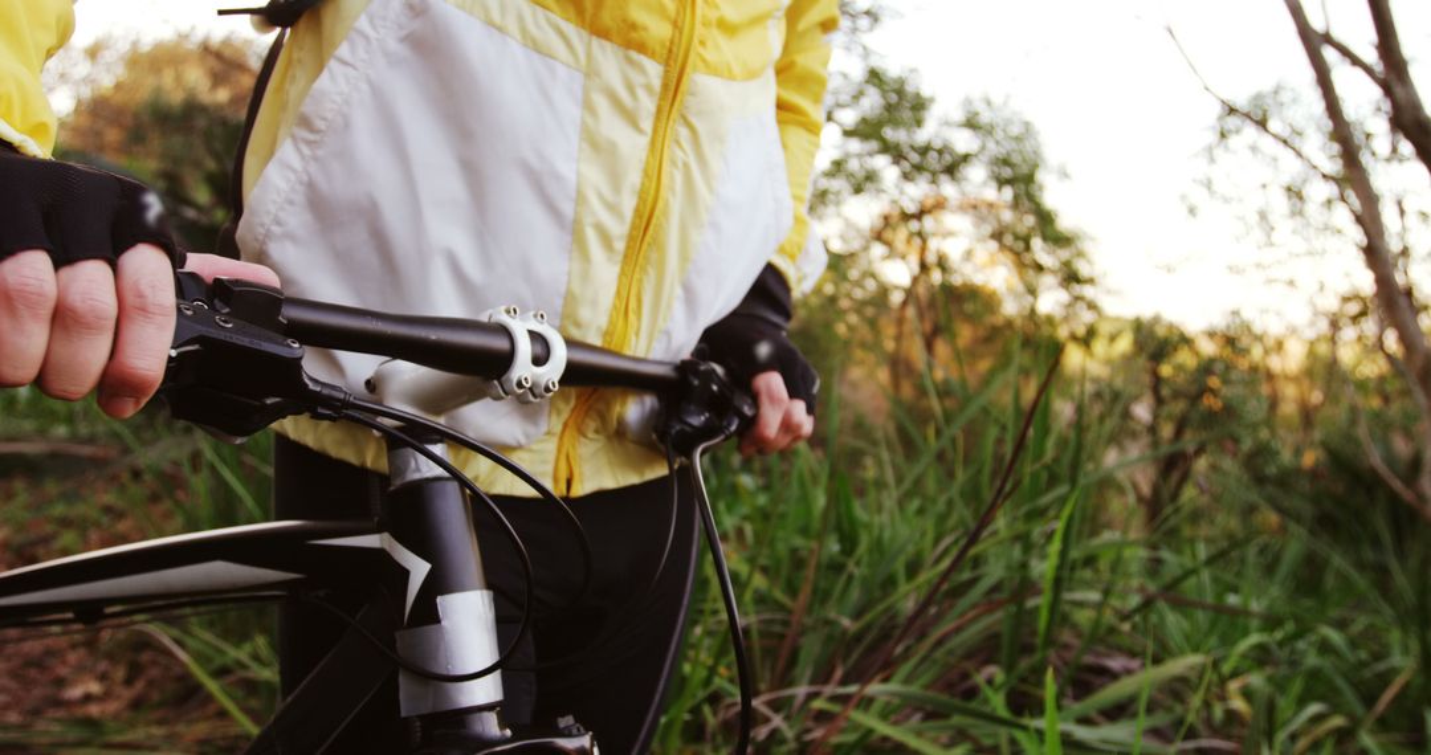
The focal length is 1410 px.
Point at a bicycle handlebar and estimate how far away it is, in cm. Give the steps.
Pixel: (278, 329)
Endpoints: (175, 342), (750, 398)
Size in the image = sqrt((750 - 175)^2 + (398 - 342)^2) = 578 px
Physical size: about 29.9 cm
Distance = focal length * physical size / size in the image = 1410 * 29.9 / 578 = 72.9 cm
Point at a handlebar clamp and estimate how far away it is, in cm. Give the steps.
Pixel: (522, 362)
Endpoints: (524, 313), (533, 402)
Size in the image = sqrt((533 - 524)^2 + (402 - 313)^2) = 89 px
Physical size: about 5.3 cm
Distance = focal length * physical size / size in the image = 1410 * 5.3 / 89 = 84.0 cm
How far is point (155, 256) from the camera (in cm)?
64.7
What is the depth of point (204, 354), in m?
0.684
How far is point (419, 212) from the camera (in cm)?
97.4
